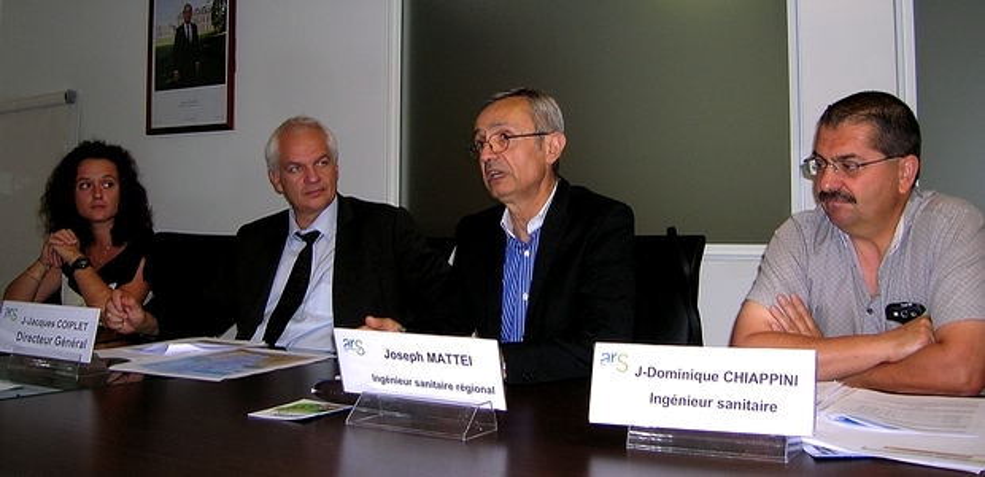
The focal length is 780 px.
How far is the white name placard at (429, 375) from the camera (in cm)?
109.1
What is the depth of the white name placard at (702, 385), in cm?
93.5
